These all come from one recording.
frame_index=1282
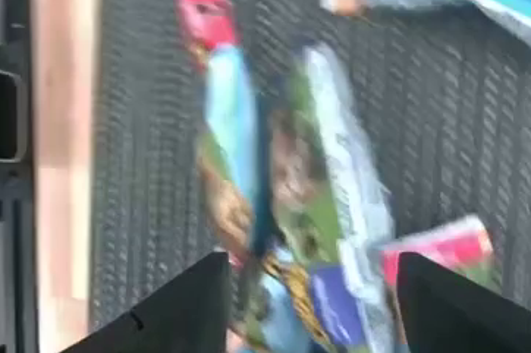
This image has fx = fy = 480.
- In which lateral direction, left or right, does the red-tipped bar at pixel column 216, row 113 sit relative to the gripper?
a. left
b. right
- a
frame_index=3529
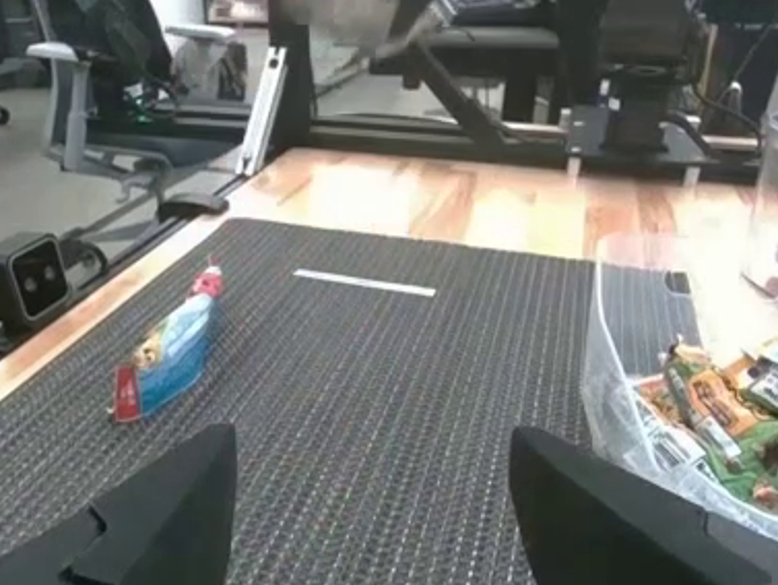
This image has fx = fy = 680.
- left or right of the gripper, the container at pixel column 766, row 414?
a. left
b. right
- b
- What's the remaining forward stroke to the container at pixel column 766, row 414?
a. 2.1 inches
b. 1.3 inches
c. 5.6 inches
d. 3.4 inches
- c
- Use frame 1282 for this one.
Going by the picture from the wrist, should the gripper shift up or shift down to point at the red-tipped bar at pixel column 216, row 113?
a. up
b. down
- a
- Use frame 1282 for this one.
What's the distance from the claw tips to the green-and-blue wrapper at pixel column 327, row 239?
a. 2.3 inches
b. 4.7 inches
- a
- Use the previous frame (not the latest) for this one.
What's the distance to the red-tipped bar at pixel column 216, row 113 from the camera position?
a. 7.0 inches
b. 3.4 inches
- a
